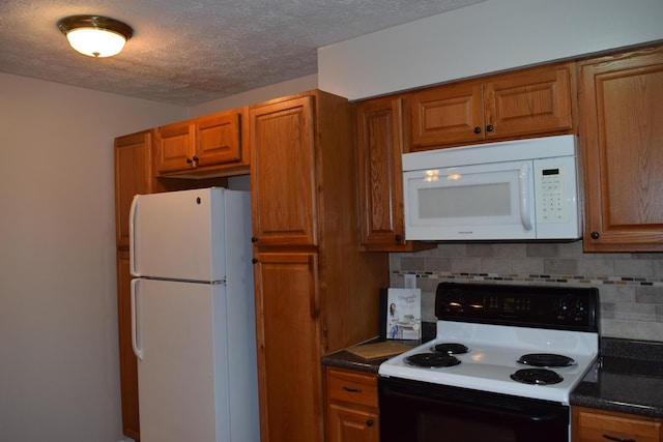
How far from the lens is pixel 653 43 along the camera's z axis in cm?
193

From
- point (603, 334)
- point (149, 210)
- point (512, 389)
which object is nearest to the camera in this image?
point (512, 389)

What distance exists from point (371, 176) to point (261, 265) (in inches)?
28.6

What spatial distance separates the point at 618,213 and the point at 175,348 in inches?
89.2

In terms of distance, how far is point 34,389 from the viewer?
3.07 metres

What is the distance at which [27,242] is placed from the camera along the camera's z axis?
307 cm

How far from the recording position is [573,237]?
6.72ft

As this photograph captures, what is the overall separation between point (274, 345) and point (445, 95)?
1.48 metres

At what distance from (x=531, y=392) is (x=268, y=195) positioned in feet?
4.89

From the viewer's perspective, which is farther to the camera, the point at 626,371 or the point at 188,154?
the point at 188,154

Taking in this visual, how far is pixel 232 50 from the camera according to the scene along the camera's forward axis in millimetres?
2773

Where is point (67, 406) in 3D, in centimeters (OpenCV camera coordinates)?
(-164, 115, 322)

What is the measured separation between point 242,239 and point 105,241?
122 cm

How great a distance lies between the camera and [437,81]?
240cm

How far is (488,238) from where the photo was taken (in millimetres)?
2248

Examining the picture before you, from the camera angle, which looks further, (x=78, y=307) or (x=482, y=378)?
(x=78, y=307)

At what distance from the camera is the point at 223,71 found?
10.4 ft

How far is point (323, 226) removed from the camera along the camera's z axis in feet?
8.03

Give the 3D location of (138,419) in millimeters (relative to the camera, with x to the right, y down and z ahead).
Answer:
(-1261, 1298, 3383)

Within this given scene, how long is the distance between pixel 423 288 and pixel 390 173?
2.29 ft

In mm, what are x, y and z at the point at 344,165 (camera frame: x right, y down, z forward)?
(65, -281, 2604)

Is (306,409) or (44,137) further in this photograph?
(44,137)

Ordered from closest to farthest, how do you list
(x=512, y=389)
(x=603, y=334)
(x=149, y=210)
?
(x=512, y=389), (x=603, y=334), (x=149, y=210)
